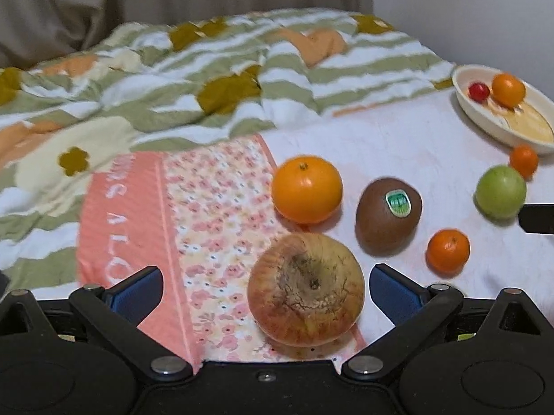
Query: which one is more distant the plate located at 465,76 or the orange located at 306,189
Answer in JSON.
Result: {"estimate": "plate"}
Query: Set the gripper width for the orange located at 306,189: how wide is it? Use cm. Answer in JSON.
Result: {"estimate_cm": 5.6}
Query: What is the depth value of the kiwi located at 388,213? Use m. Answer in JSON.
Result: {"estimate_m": 0.235}
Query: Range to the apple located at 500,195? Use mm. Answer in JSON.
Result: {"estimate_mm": 247}
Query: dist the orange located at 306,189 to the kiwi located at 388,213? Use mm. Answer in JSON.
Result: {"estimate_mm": 64}
